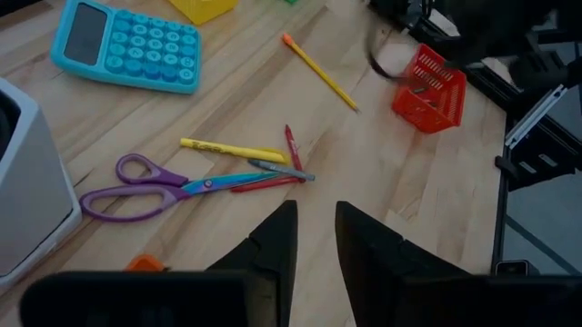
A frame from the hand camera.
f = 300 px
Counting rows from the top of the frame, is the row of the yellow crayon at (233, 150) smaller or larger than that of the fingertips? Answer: smaller
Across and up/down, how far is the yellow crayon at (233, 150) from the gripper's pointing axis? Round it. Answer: left: 3 inches, down: 2 inches
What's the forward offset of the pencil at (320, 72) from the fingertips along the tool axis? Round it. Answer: 16 inches
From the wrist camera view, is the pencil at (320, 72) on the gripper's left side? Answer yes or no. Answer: no
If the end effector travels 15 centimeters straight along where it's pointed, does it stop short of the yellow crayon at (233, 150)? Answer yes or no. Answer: yes
